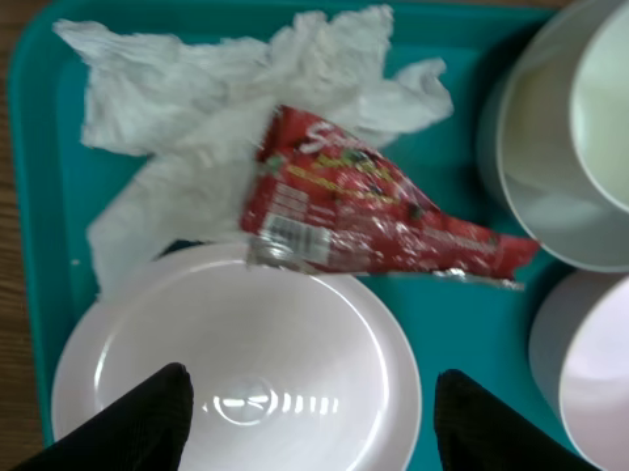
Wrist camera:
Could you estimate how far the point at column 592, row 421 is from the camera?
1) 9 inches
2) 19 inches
1

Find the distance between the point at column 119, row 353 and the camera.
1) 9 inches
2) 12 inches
1

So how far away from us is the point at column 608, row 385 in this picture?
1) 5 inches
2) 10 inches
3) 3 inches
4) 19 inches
2

